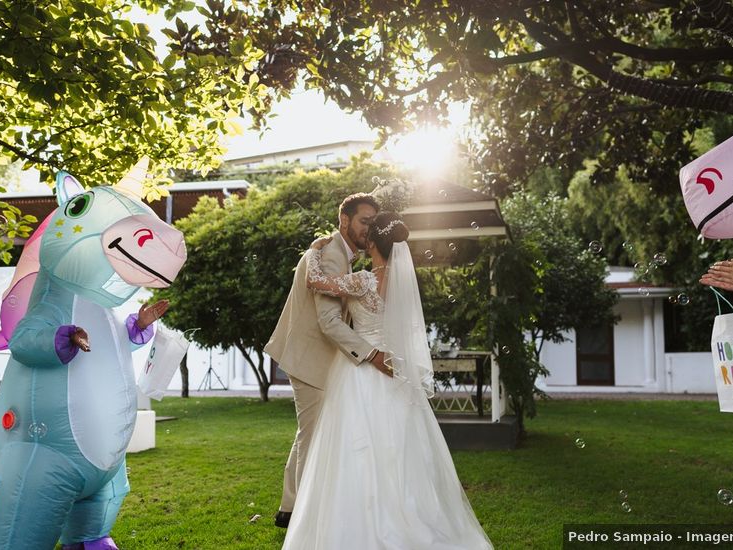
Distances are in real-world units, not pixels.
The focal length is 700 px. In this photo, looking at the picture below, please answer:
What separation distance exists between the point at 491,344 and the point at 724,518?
3655 millimetres

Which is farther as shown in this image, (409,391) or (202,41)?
(202,41)

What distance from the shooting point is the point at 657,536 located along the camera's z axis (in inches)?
188

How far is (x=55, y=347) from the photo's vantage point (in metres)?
3.32

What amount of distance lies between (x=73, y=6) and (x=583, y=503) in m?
5.20

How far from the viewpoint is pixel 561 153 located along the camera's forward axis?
25.6 ft

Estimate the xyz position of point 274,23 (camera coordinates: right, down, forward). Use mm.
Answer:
(-759, -2081, 5824)

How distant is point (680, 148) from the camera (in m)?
8.27

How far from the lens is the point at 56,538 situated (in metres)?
3.34

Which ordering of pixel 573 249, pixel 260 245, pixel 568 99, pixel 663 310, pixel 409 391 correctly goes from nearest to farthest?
pixel 409 391, pixel 568 99, pixel 260 245, pixel 573 249, pixel 663 310

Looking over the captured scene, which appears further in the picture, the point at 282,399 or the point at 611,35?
the point at 282,399

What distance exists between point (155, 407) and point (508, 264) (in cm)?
1044

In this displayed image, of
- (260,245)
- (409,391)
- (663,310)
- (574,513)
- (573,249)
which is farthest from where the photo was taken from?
(663,310)

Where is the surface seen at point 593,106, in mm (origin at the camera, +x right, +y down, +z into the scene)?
(2487, -1846, 7572)

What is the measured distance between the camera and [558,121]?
7730 millimetres

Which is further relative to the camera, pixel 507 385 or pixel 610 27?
pixel 507 385

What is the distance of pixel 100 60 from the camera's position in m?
4.28

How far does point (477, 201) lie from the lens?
8135mm

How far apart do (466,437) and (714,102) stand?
480cm

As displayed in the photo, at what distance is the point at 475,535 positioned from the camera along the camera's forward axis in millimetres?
3874

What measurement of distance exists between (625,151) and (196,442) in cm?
674

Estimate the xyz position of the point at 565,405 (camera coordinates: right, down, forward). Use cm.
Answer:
(456, 299, 1586)

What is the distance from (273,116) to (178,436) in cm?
598
